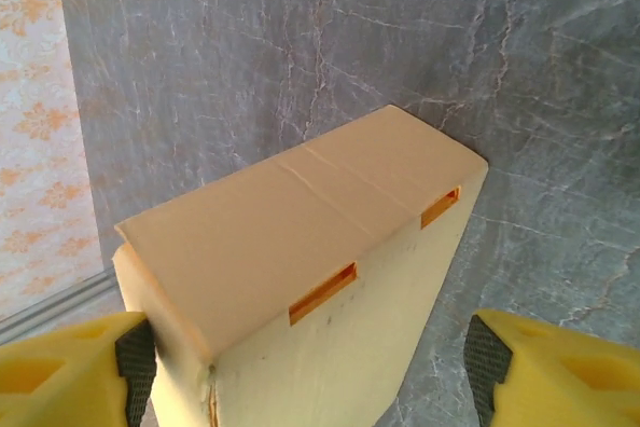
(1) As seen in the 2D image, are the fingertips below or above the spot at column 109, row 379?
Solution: above
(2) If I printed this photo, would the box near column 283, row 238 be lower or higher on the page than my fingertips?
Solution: higher
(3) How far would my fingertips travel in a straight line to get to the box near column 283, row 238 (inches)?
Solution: 0.8 inches
